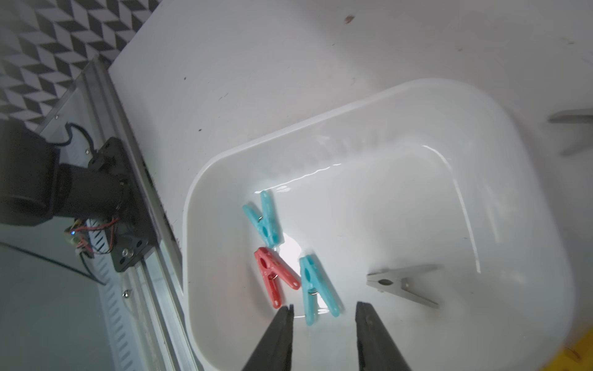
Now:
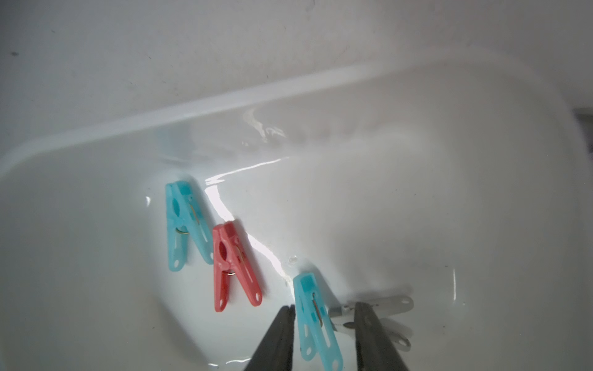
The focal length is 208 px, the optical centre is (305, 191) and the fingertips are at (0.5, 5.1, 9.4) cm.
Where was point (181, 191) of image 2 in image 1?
[262, 202]
